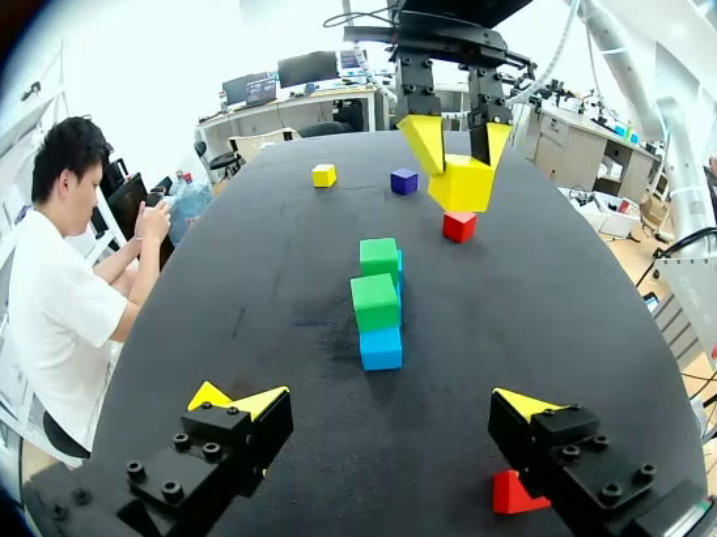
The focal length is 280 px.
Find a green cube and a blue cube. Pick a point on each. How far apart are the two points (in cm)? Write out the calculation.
Green cube: at (372, 292), depth ≈ 19.7 cm
Blue cube: at (381, 348), depth ≈ 20.1 cm
Difference in the image plane ≈ 4.2 cm
Depth difference = 20.1 - 19.7 = 0.4 cm
Total distance = √(difference in the image plane² + depth difference²) = √(4.2² + 0.4²) = 4.2 cm
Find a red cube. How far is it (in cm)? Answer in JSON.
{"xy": [459, 224], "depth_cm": 30.9}
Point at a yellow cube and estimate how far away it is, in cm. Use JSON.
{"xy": [326, 171], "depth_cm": 42.0}
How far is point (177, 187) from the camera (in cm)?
153.3
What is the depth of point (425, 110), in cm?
13.3
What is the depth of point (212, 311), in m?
0.262
